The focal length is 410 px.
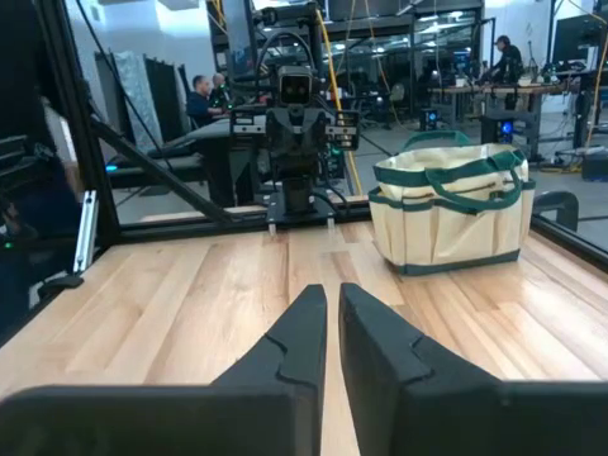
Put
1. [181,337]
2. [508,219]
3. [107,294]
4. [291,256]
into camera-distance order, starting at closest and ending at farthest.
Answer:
[181,337]
[508,219]
[107,294]
[291,256]

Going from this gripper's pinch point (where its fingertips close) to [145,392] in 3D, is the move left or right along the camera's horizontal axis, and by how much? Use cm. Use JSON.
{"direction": "left", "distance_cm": 2.1}

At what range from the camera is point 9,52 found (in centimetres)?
67.0

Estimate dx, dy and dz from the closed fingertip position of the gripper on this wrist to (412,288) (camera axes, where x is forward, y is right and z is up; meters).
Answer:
(0.400, 0.126, -0.055)

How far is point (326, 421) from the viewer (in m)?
0.32

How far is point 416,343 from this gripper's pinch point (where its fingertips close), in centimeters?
4.0

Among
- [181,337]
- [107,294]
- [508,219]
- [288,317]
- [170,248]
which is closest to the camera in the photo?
[288,317]

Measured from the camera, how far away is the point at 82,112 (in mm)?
684

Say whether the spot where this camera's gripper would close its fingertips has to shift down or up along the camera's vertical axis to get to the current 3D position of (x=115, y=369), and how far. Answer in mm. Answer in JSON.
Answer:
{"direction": "down", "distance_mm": 123}

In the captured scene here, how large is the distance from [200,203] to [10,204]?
1.171ft

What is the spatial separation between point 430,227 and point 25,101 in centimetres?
69.2

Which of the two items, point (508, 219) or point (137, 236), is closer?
point (508, 219)

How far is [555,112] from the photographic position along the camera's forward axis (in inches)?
183.02

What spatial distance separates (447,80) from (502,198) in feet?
17.26

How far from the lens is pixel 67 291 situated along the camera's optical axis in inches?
23.10

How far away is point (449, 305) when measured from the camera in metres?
0.46

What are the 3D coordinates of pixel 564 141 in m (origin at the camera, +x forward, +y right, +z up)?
(4.513, 2.838, 0.945)

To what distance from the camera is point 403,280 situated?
53.0cm

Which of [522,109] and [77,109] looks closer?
[77,109]

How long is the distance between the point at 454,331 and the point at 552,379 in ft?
0.31

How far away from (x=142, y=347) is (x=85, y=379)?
2.43 inches

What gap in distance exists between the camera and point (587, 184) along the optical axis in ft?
12.39

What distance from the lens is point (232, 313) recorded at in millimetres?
490

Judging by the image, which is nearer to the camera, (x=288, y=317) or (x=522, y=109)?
(x=288, y=317)

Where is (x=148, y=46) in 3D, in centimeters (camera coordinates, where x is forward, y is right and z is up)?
(525.5, -201.4, 235.6)

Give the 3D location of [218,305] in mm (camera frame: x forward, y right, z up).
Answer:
(510, -107, -98)

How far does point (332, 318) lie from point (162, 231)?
0.44m
